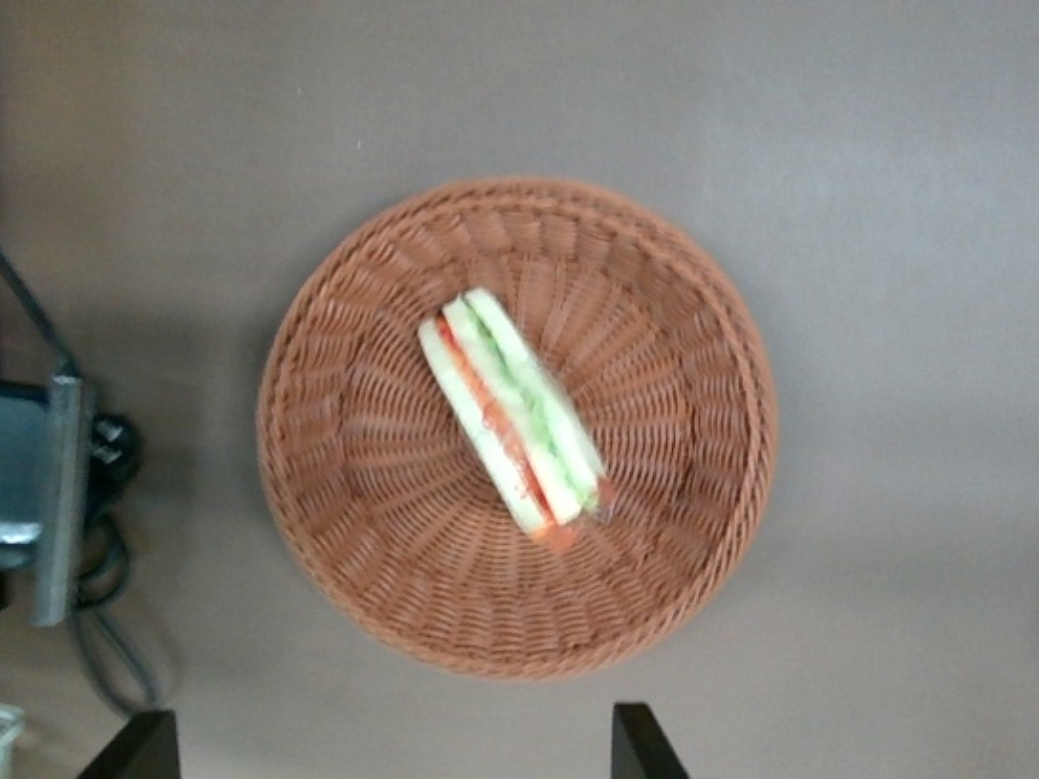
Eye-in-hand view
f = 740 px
Can you tell me which is farther away, the round reddish-brown wicker basket or the sandwich? the round reddish-brown wicker basket
Does the round reddish-brown wicker basket stretch wider than 5 inches? Answer yes or no. yes
In three-dimensional space, how far apart are the sandwich near (513, 406) and the round reddish-brown wicker basket near (339, 481)? about 5.9 inches
